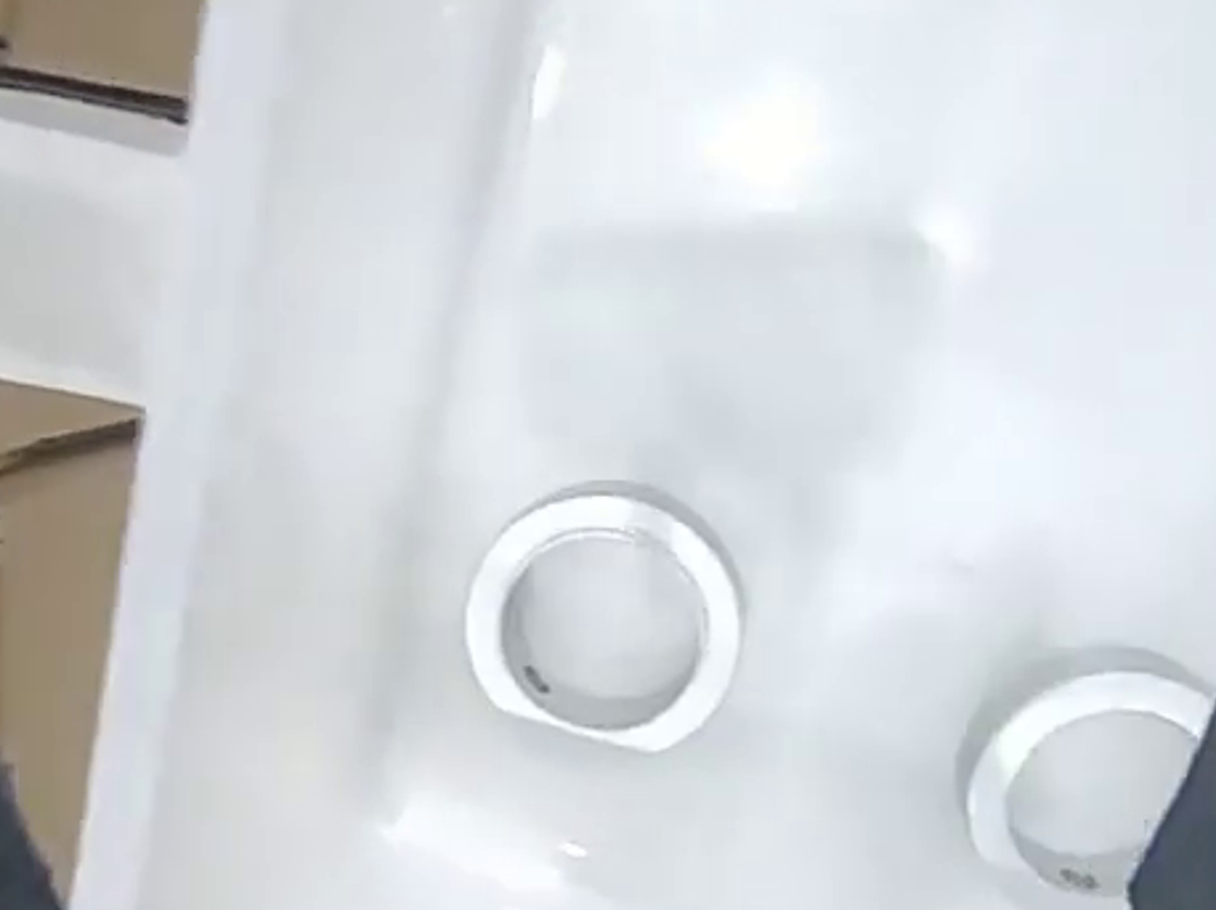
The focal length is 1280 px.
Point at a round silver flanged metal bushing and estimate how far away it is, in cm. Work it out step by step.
Location: (513, 669)
Edges: (475, 568), (740, 656)
Apparent size = √((740 − 475)² + (656 − 568)²) = 279 px
Physical size ≈ 4.9 cm
Distance from the camera = focal length × physical size / apparent size = 1280 × 4.9 / 279 = 22.5 cm
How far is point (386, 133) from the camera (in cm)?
22.0
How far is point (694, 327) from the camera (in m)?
0.222
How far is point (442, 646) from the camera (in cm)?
24.6
